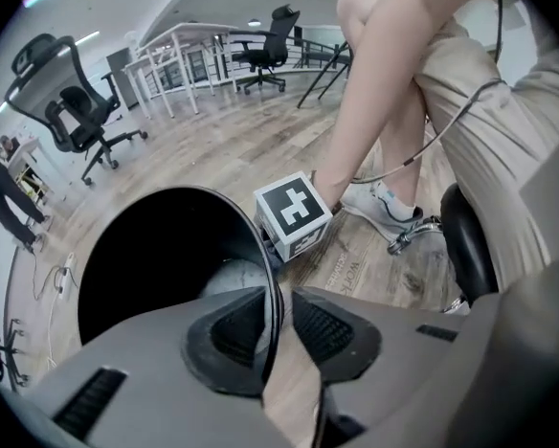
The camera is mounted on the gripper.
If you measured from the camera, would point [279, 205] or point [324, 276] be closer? Point [279, 205]
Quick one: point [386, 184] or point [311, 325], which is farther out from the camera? Point [386, 184]
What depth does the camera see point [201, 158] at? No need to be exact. 60 centimetres
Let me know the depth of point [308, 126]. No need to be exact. 71 centimetres
